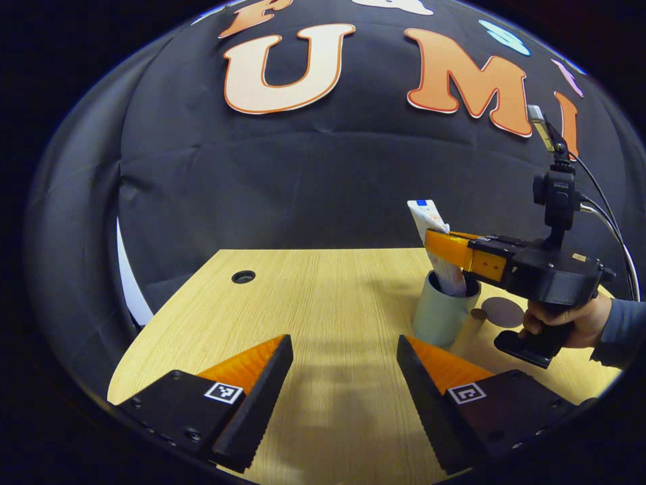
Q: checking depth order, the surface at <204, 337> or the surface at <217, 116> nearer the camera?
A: The surface at <204, 337>
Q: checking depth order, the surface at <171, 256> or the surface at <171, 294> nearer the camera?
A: The surface at <171, 294>
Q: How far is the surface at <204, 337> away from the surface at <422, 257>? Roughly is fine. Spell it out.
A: Five hundred forty-three millimetres
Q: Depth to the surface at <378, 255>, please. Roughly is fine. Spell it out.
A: Five hundred fifty-two millimetres
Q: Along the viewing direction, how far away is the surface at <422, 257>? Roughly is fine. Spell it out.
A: Five hundred twenty-nine millimetres
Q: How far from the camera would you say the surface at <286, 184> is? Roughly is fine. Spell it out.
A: Four hundred eighty-six millimetres
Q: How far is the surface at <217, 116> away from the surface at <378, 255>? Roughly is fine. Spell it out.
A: Five hundred eighty-one millimetres
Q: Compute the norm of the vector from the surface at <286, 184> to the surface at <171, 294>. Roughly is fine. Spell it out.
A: Four hundred seventy-two millimetres
